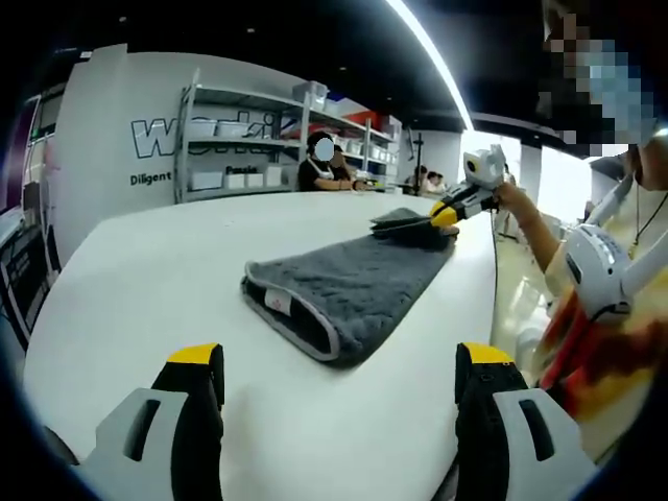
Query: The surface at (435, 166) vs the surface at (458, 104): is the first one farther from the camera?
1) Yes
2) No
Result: 1
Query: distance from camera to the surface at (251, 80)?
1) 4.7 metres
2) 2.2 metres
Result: 2
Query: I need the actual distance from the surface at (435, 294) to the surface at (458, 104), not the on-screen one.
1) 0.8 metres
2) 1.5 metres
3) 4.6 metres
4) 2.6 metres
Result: 3
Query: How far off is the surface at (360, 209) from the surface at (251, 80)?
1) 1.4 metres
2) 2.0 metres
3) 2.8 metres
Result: 3
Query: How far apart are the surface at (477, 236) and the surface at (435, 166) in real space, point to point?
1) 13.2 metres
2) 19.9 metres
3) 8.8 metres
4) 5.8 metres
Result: 4
